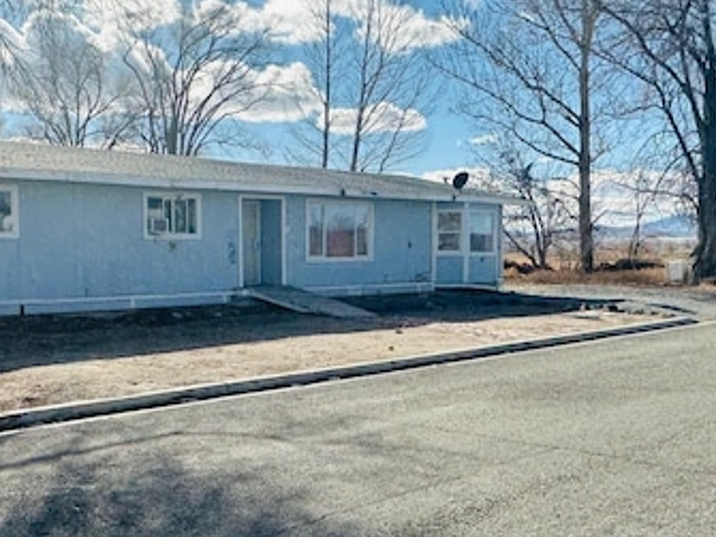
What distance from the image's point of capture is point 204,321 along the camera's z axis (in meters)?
14.9

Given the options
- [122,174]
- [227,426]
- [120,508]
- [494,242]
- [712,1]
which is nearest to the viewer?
[120,508]

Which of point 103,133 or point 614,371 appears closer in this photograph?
point 614,371

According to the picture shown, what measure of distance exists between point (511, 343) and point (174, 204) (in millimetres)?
7445

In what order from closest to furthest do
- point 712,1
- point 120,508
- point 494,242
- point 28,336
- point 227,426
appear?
point 120,508
point 227,426
point 28,336
point 494,242
point 712,1

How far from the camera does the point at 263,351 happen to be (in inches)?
441

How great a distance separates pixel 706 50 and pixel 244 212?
2040 centimetres

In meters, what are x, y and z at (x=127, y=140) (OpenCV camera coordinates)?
(-11.77, -6.50, 40.46)

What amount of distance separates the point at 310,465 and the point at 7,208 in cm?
1019

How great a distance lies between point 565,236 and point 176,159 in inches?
803

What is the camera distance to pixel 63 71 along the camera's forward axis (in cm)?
1637

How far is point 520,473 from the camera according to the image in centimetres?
537

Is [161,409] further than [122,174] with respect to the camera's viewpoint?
No

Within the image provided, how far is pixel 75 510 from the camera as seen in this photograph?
4521 millimetres

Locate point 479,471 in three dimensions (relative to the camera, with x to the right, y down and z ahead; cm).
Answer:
(79, 134, 541)

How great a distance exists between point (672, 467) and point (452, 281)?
58.0 feet

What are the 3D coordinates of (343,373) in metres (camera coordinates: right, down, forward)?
(-0.19, 1.25, 9.61)

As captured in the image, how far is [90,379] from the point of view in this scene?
8.65 meters

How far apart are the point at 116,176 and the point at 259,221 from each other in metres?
4.47

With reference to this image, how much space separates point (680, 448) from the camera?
616 centimetres

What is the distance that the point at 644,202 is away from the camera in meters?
33.4

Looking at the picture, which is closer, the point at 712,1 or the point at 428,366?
the point at 428,366

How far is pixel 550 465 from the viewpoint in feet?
18.4
